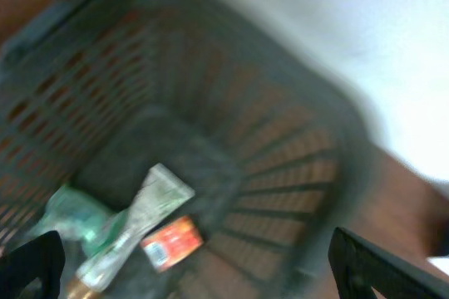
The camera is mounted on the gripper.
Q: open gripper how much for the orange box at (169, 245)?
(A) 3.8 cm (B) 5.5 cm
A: B
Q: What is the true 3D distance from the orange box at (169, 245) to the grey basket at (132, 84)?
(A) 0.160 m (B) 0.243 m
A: B
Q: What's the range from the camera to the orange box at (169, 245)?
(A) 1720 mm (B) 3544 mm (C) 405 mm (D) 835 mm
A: C
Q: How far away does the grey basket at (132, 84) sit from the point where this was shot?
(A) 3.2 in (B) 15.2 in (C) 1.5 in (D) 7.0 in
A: B
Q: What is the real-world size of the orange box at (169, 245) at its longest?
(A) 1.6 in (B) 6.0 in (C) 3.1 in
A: C
